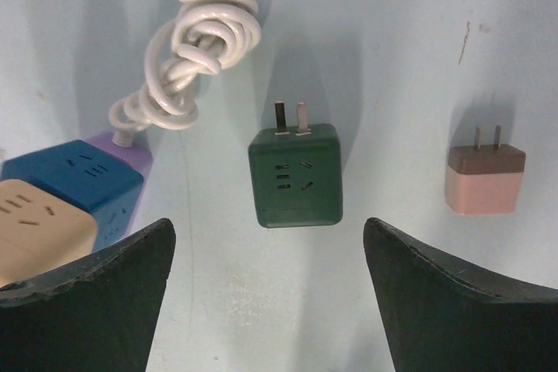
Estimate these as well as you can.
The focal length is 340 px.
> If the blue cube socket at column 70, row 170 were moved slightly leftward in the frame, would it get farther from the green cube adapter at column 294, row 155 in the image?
yes
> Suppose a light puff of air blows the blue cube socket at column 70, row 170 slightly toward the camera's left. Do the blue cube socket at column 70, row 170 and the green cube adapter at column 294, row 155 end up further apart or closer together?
further apart
